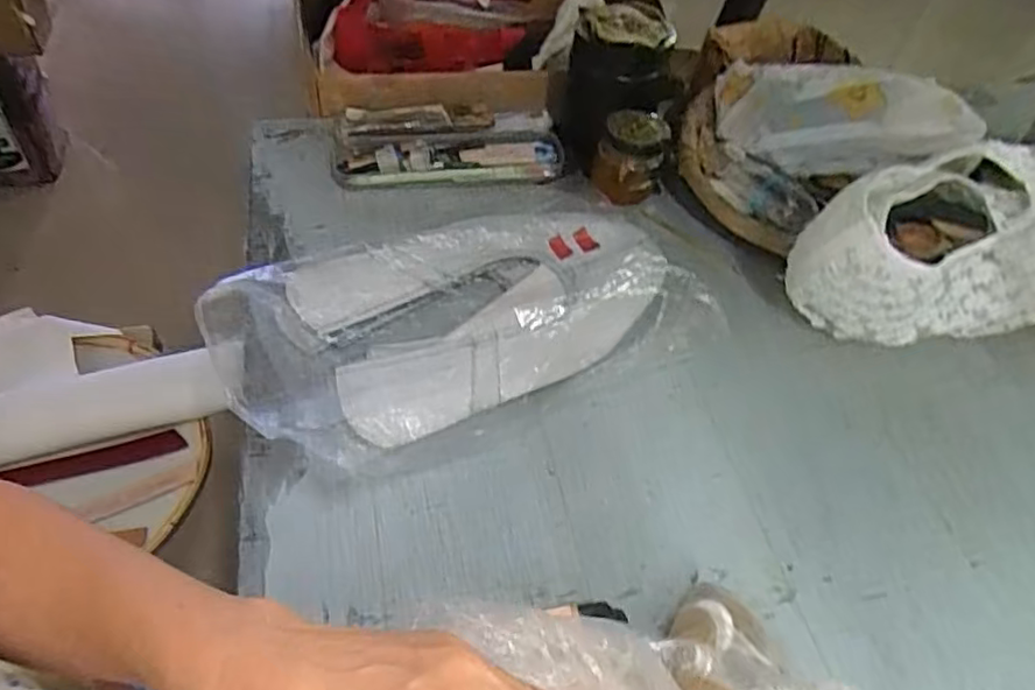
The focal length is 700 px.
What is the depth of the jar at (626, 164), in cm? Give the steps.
Opposite edges: (629, 110), (629, 206)
True size ≈ 8.7 cm
Size in pixels = 206 - 110 = 96 px
Depth = focal length * true size / size in pixels = 700 * 8.7 / 96 = 63.4 cm
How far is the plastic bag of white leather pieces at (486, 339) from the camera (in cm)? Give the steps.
Opposite edges: (226, 405), (677, 266)
True size ≈ 35.8 cm
Size in pixels = sqrt((677 - 226)^2 + (405 - 266)^2) = 472 px
Depth = focal length * true size / size in pixels = 700 * 35.8 / 472 = 53.1 cm
